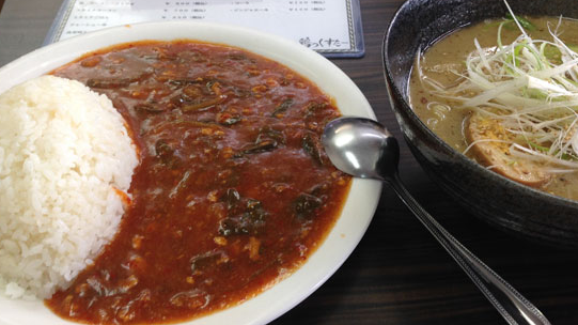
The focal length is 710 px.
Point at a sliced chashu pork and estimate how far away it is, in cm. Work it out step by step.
Location: (499, 151)
Opposite edges: (466, 120), (541, 185)
Size in pixels = sqrt((541 - 466)^2 + (185 - 120)^2) = 99 px
Actual size: about 5.5 cm
Distance = focal length * actual size / size in pixels = 710 * 5.5 / 99 = 39.4 cm
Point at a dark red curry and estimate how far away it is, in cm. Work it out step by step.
Location: (206, 182)
Opposite edges: (155, 323), (251, 53)
Size in pixels = sqrt((251 - 155)^2 + (323 - 53)^2) = 287 px
Actual size: about 16.8 cm
Distance = focal length * actual size / size in pixels = 710 * 16.8 / 287 = 41.6 cm
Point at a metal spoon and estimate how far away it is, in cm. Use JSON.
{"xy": [383, 163], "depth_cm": 41.8}
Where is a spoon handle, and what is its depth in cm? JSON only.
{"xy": [490, 283], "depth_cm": 37.0}
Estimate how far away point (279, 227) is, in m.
0.396
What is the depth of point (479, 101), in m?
0.423
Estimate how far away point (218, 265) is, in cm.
37.8
